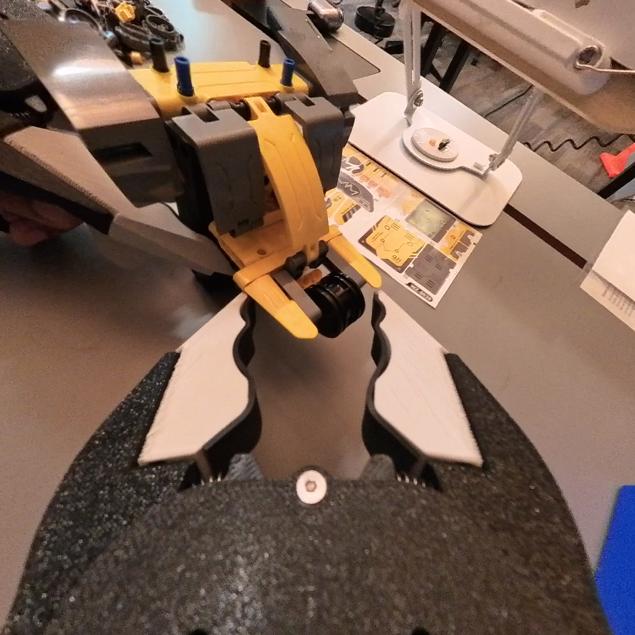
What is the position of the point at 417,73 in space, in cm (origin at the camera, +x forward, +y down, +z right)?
(32.3, -29.5, 12.1)

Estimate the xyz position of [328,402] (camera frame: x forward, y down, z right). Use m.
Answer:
(0.181, 0.058, 0.008)

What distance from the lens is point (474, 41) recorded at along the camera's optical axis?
199mm

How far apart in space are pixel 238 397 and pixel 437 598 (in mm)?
57

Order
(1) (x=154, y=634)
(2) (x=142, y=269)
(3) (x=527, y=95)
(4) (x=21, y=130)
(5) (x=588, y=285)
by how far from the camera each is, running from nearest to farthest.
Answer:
(1) (x=154, y=634), (4) (x=21, y=130), (2) (x=142, y=269), (5) (x=588, y=285), (3) (x=527, y=95)

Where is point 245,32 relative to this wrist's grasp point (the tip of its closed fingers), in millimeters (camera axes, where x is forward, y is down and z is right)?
(237, -402, -105)

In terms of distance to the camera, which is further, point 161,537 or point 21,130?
point 21,130

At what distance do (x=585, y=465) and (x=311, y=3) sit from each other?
69.6 centimetres

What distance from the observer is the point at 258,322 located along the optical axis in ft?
0.647

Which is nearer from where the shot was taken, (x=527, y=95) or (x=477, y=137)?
(x=477, y=137)

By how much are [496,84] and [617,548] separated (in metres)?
3.524

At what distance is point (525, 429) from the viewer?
20.0cm

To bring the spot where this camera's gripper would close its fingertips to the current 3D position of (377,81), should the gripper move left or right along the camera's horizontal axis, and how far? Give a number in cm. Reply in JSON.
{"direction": "right", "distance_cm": 9.1}

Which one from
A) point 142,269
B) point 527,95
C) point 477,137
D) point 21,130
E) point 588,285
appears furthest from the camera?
point 527,95

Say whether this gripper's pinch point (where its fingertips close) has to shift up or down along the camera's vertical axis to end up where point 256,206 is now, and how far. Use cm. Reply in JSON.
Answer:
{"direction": "up", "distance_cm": 3.5}

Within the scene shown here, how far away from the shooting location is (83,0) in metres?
0.305

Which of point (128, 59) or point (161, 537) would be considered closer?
point (161, 537)

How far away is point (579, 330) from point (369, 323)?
0.701 feet

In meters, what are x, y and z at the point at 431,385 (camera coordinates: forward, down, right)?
(0.079, 0.020, 0.034)

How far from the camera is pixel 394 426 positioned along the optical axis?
0.068 m

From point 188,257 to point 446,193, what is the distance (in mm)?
295

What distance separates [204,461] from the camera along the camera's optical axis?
0.061 metres

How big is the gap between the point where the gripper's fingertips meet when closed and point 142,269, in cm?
13.9

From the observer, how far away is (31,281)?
0.178m

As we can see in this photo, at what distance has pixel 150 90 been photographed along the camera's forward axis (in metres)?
0.096

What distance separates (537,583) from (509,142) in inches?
14.21

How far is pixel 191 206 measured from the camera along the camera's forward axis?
0.124 m
